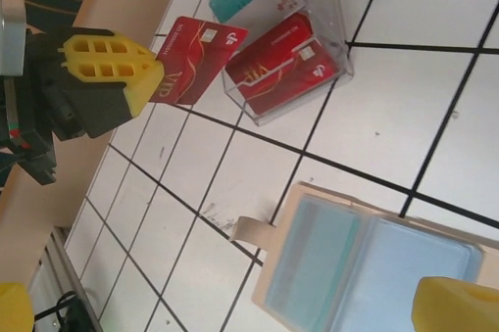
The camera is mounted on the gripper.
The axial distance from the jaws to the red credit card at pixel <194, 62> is 20 cm.
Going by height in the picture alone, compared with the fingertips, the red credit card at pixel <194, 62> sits higher.
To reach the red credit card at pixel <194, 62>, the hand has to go left.
